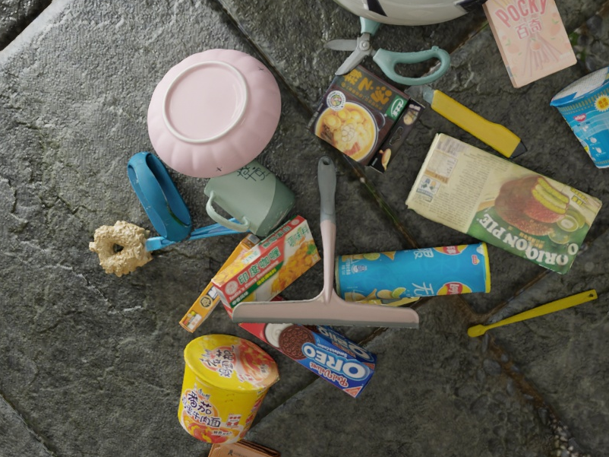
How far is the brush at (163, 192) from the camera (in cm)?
98.4
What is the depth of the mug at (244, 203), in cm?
96.8
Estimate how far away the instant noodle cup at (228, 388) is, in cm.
101.7
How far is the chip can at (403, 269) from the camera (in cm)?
98.2
